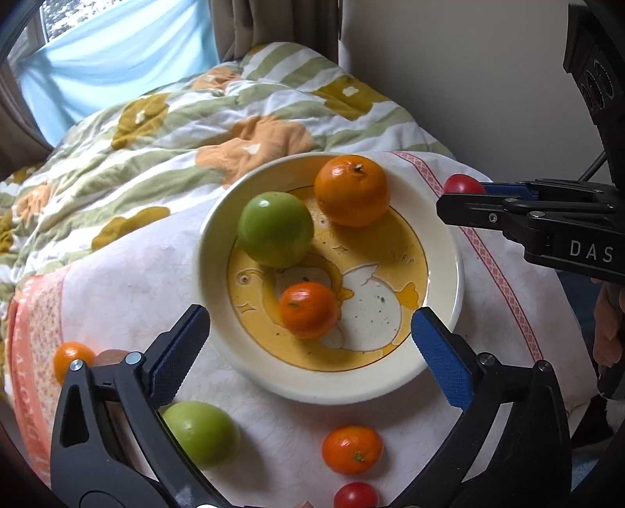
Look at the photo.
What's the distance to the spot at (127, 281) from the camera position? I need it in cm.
17.4 centimetres
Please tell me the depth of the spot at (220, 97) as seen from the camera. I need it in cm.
56.9 centimetres
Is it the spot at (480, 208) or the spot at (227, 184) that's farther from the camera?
The spot at (227, 184)
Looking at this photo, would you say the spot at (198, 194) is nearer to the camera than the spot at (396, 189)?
No
